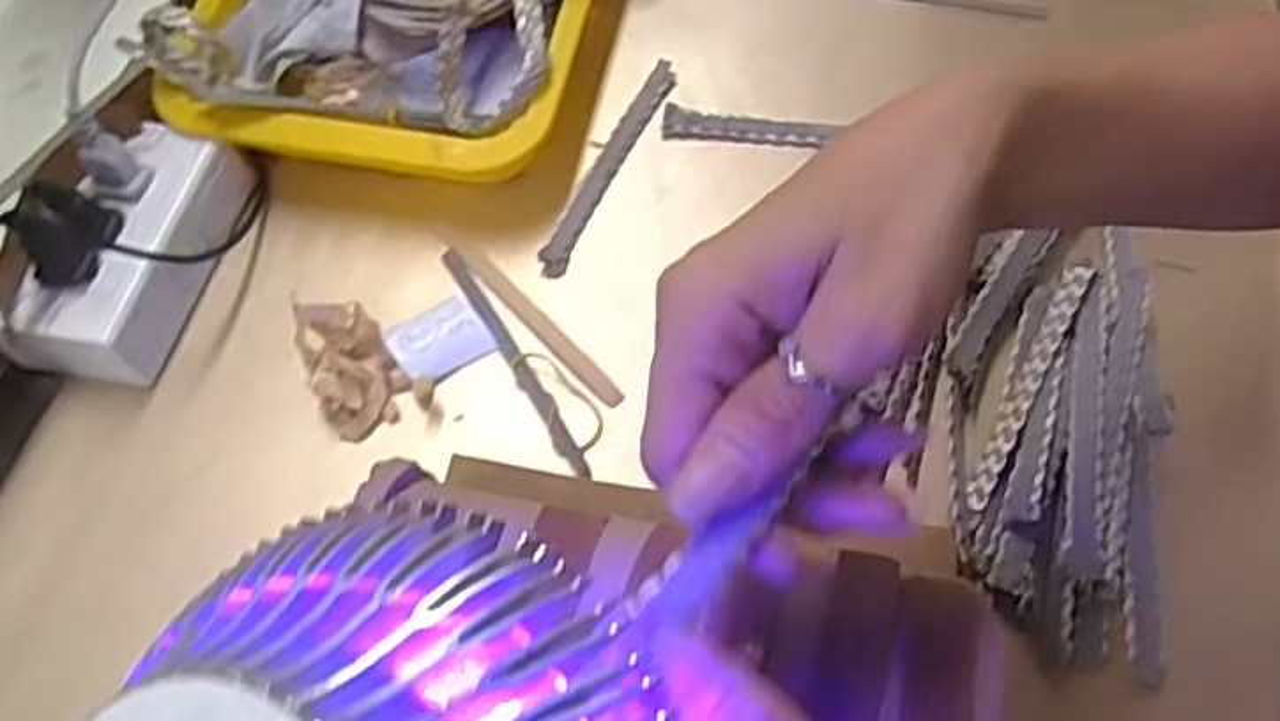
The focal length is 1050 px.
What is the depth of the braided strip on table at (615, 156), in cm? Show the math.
Opposite edges: (670, 62), (543, 276)
True span ~ 12.4 cm
Apparent span = sqrt((670 - 543)**2 + (276 - 62)**2) = 249 px
Depth = focal length * true span / apparent span = 1050 * 12.4 / 249 = 52.3 cm
